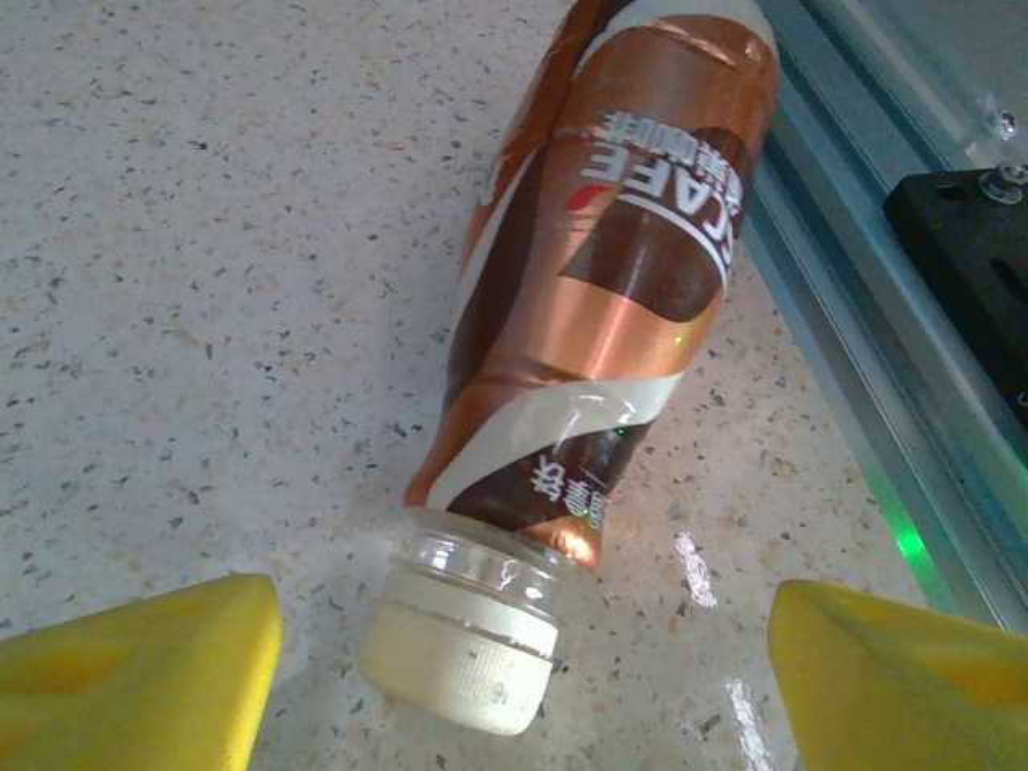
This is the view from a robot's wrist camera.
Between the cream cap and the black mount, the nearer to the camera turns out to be the cream cap.
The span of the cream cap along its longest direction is 3.0 centimeters.
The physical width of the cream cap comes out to 1.9 centimeters.
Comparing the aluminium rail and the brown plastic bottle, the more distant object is the aluminium rail.
